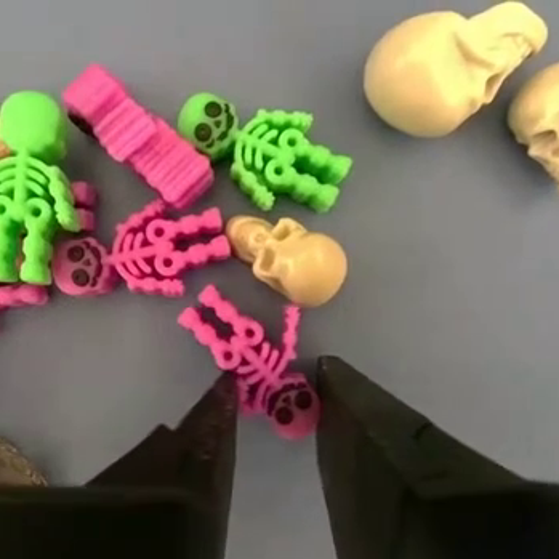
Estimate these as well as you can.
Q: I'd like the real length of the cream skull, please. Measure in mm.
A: 25
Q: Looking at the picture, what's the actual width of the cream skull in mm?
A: 13
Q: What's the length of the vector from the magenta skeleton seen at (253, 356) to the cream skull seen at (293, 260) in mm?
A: 20
